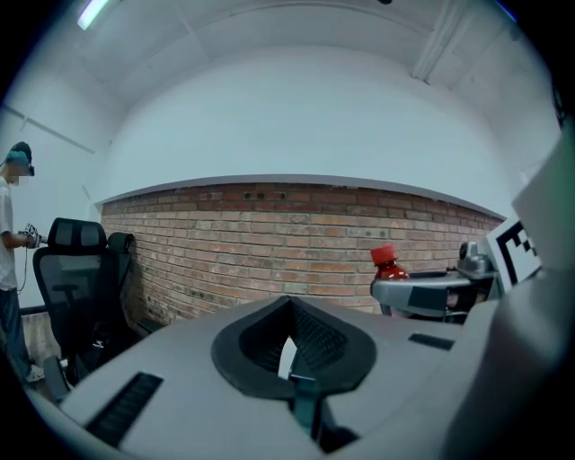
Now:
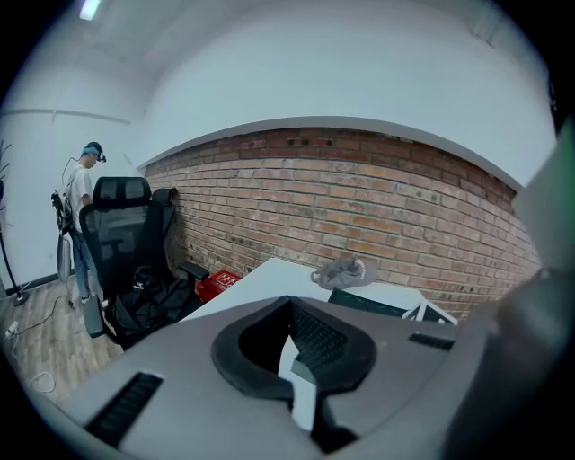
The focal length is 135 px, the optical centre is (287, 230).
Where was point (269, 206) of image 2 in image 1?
[228, 258]
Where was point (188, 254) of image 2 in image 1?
[146, 307]
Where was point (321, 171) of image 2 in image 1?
[276, 223]
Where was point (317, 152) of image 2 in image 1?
[272, 205]
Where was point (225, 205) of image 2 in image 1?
[184, 257]
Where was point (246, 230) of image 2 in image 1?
[206, 283]
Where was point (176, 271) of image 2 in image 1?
[134, 325]
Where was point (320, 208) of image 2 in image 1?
[278, 259]
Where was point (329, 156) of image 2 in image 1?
[283, 209]
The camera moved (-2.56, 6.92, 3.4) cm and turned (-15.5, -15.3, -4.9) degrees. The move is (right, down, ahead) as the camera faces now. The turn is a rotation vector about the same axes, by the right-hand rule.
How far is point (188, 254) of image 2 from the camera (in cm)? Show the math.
In image 1: (146, 307)
Lens distortion: too large to triangulate
Depth by eye ≈ 112.2 cm
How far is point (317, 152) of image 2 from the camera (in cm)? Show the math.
In image 1: (272, 205)
Lens distortion: too large to triangulate
Depth by eye ≈ 59.5 cm
